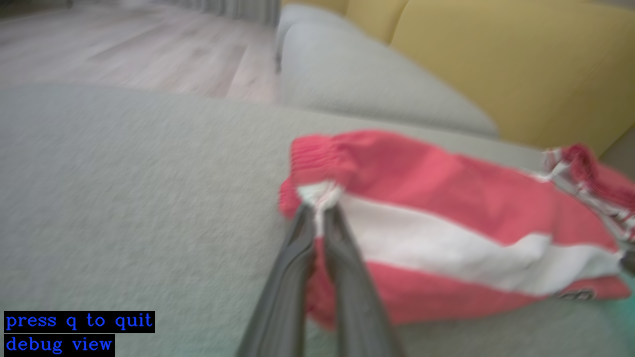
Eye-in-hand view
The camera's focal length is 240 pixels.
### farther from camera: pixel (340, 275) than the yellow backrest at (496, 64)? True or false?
False.

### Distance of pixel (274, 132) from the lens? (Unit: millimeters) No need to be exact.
Depth: 262 millimeters.

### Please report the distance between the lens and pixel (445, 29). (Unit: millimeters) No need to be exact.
Its depth is about 969 millimeters.

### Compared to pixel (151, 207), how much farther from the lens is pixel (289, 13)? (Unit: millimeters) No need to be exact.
I'd say 1460 millimeters.

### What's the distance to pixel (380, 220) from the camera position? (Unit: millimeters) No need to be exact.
110 millimeters.

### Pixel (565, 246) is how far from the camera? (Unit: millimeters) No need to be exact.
About 169 millimeters from the camera.

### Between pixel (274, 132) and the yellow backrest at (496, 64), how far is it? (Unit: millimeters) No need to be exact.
Around 824 millimeters.

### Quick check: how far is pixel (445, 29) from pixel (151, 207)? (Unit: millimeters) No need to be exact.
Roughly 1228 millimeters.

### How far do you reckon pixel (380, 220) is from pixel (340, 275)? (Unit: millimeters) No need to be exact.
My estimate is 44 millimeters.

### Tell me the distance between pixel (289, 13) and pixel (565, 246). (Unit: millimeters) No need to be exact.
About 1936 millimeters, straight-line.

